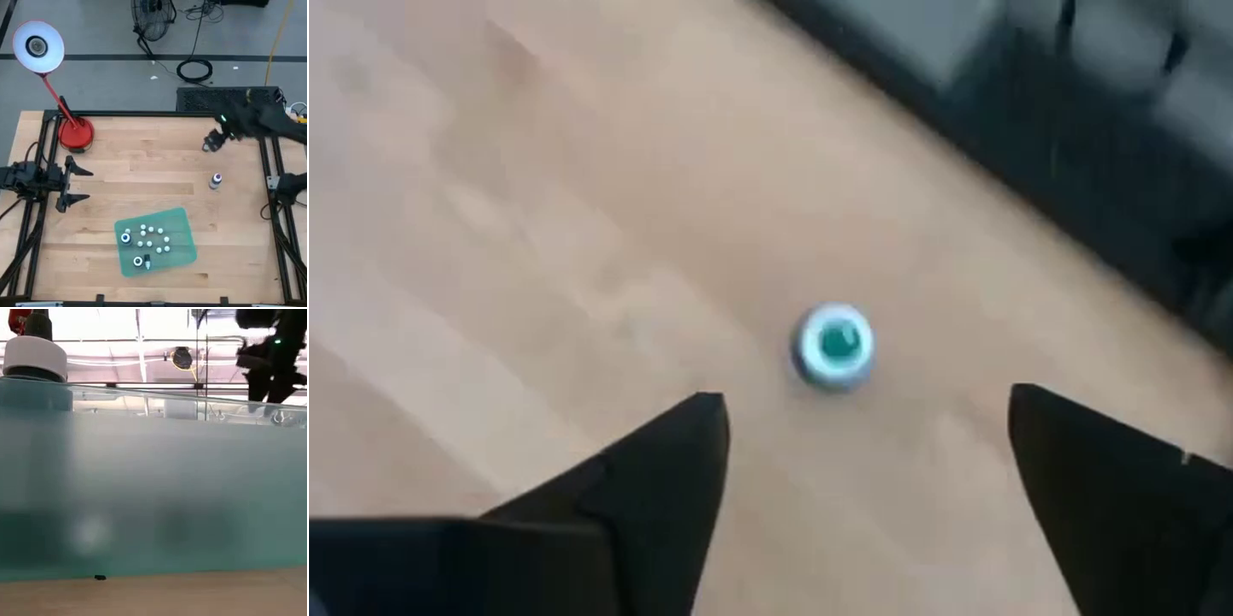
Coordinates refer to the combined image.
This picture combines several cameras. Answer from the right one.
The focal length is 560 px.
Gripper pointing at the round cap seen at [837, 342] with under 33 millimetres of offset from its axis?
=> no
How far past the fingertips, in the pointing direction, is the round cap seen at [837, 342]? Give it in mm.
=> roughly 184 millimetres
